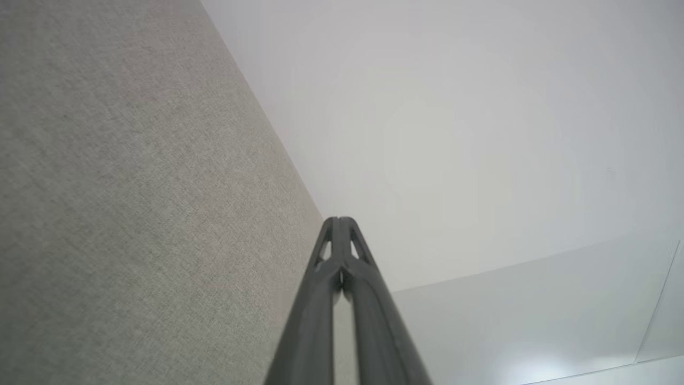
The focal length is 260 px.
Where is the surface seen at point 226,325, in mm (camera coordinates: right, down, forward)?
(-87, 109, 200)

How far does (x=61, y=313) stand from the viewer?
0.118 meters

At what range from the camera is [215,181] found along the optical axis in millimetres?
239

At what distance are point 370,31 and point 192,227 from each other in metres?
0.455

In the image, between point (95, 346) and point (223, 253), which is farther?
point (223, 253)

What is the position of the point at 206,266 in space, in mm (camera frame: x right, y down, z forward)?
(-101, 63, 199)

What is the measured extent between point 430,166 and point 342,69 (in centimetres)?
28.8

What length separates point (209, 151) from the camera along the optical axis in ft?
0.803

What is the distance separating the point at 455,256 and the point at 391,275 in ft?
0.660

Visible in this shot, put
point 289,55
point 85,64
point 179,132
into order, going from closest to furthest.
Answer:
point 85,64, point 179,132, point 289,55

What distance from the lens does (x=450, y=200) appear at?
0.642 m

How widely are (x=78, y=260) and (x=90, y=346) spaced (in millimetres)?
43

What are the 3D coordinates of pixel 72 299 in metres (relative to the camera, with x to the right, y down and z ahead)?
(-0.132, 0.057, 0.124)

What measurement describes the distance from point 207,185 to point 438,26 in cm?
45.9

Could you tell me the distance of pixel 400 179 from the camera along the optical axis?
2.094 ft

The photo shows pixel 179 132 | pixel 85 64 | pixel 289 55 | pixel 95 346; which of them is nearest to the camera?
pixel 95 346

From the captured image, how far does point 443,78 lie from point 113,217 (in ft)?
1.731

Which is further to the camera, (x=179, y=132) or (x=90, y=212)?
(x=179, y=132)

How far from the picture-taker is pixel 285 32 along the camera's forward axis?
0.503m

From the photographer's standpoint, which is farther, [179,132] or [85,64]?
[179,132]

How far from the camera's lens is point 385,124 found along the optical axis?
0.569 meters

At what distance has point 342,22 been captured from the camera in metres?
0.483

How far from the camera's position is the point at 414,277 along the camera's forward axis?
32.35 inches
